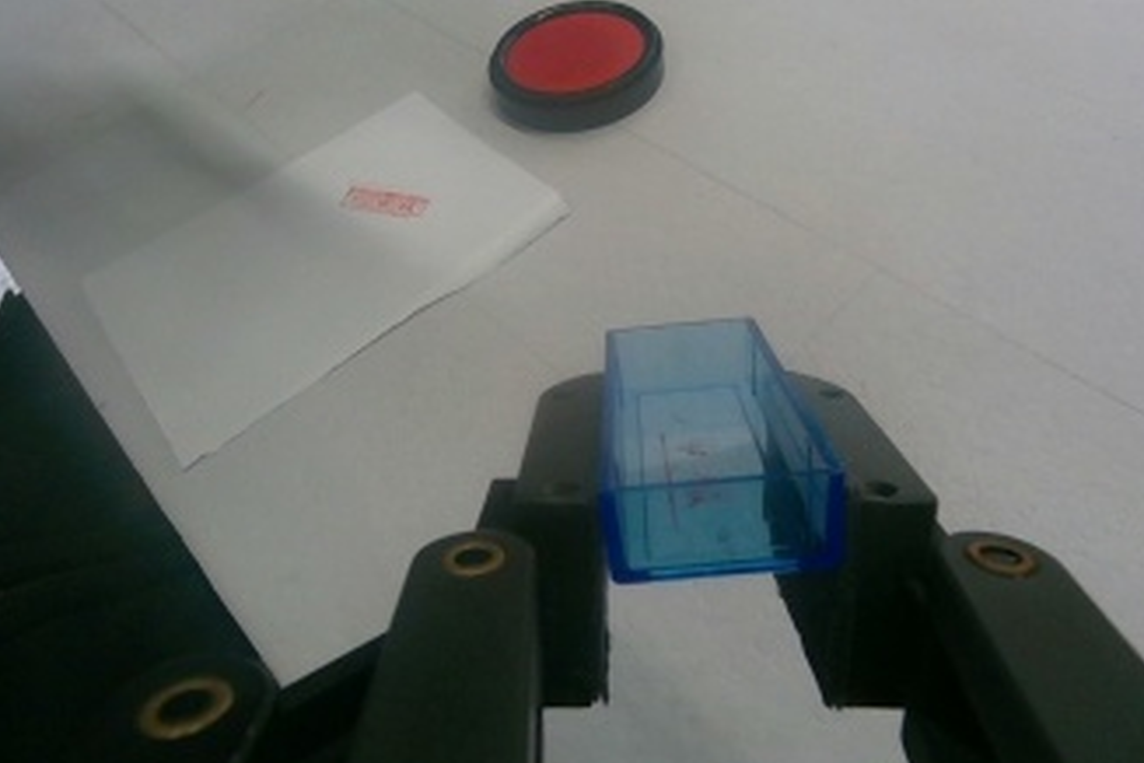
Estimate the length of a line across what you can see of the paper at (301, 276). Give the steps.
Physical span ~ 14.7 cm
Edge pixels: (134, 373), (506, 158)
Span in pixels = sqrt((506 - 134)**2 + (373 - 158)**2) = 430 px
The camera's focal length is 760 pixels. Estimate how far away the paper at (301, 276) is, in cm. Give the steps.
Distance from the camera = focal length * physical span / span in pixels = 760 * 14.7 / 430 = 26.0 cm
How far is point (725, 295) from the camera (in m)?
0.234
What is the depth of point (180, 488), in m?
0.221
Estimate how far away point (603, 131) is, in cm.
28.5
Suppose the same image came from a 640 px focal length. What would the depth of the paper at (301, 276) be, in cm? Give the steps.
Distance from the camera = focal length * physical span / span in pixels = 640 * 14.7 / 430 = 21.9 cm
